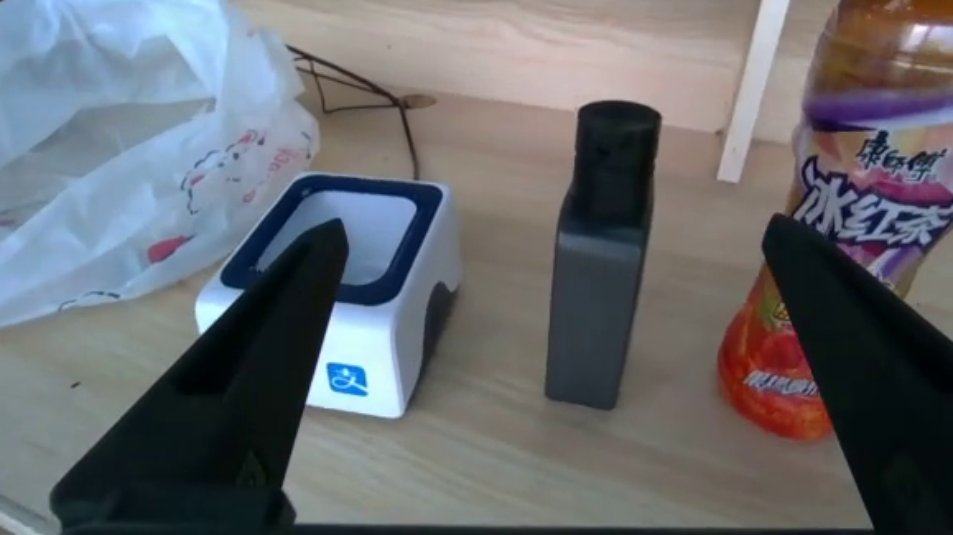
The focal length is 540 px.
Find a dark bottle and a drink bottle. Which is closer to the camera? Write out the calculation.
Dark bottle: at (601, 274), depth ≈ 19.9 cm
Drink bottle: at (868, 208), depth ≈ 17.0 cm
Compare the depths: 17.0 < 19.9
Closer to the camera: drink bottle
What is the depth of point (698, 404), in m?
0.258
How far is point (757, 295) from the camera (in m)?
0.226
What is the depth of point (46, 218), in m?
0.299
